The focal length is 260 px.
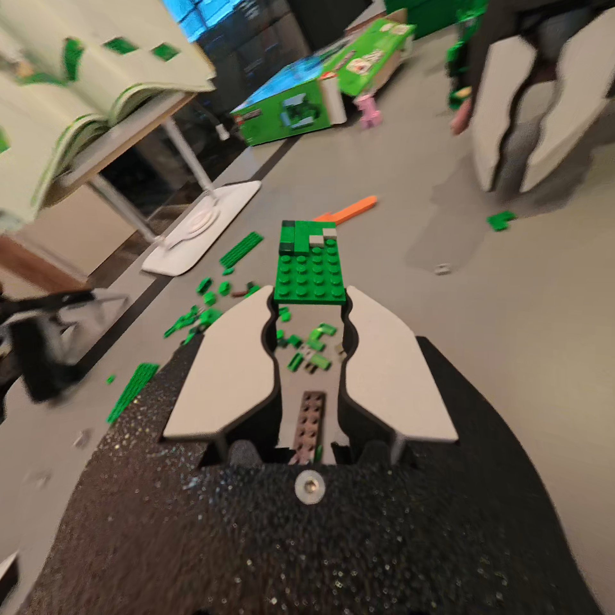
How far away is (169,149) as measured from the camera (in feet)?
10.231

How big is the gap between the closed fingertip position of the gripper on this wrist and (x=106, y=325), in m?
0.403

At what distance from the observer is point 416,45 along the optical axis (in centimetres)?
54.3

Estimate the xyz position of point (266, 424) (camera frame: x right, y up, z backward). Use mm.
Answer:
(-11, -33, -73)

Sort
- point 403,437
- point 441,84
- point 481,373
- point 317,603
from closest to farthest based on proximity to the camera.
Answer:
point 317,603 → point 403,437 → point 481,373 → point 441,84

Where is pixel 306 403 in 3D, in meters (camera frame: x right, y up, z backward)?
(-0.001, -0.067, -0.181)

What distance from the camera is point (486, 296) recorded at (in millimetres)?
176

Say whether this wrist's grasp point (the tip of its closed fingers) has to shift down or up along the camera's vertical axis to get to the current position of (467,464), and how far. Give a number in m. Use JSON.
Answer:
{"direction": "down", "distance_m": 0.044}

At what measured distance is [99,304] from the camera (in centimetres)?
38.8

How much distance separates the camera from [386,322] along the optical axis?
0.101 metres

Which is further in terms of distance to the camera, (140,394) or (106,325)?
(106,325)

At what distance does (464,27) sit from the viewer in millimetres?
362

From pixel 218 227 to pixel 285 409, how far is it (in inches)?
13.46

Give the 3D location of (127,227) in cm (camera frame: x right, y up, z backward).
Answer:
(-228.7, 102.0, -328.1)

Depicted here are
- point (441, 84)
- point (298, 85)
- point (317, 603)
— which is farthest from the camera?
point (298, 85)

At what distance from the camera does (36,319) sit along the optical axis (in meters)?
0.332

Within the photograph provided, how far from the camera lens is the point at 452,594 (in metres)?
0.038

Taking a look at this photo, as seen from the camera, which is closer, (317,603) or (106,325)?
(317,603)

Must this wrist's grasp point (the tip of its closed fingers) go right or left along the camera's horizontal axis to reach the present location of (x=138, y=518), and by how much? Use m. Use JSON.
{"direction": "left", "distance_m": 0.031}

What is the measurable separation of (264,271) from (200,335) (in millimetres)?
218

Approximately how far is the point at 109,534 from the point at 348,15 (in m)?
1.964

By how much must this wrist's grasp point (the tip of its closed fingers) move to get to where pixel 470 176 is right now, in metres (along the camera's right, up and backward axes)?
(0.157, 0.118, -0.106)

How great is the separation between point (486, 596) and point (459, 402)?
0.129ft

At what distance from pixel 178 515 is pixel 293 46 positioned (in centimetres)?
467.5

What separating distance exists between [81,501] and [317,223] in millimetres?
144

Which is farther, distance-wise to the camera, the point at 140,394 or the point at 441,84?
the point at 441,84

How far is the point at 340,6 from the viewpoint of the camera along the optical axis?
126.7 centimetres
